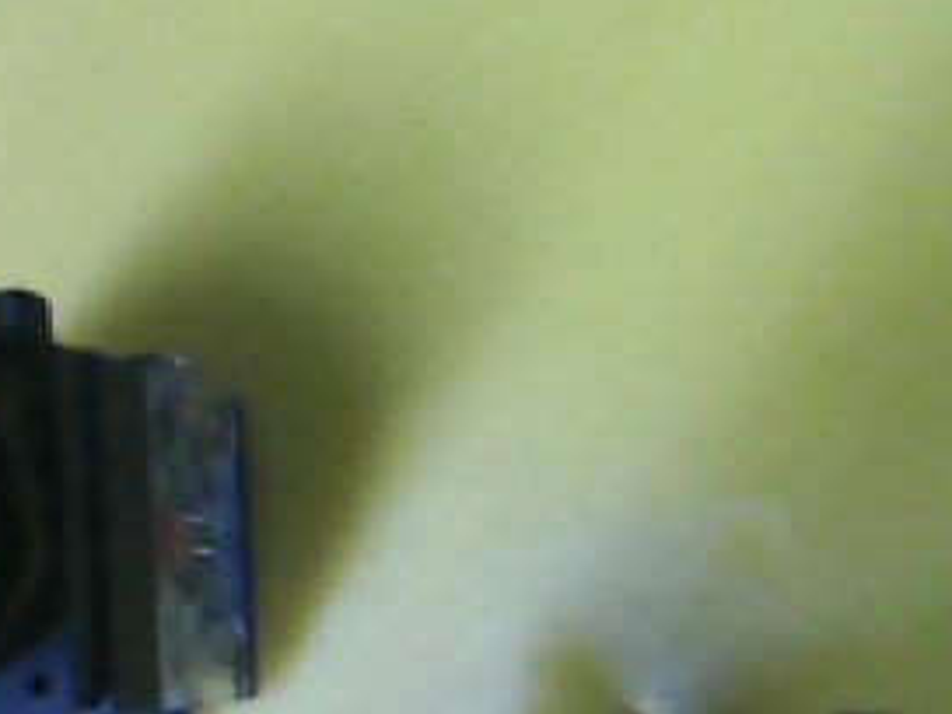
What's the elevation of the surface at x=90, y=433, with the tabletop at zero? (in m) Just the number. 0.036
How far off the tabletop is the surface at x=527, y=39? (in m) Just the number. 0.000
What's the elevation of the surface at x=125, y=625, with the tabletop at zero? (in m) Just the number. 0.033
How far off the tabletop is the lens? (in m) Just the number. 0.178
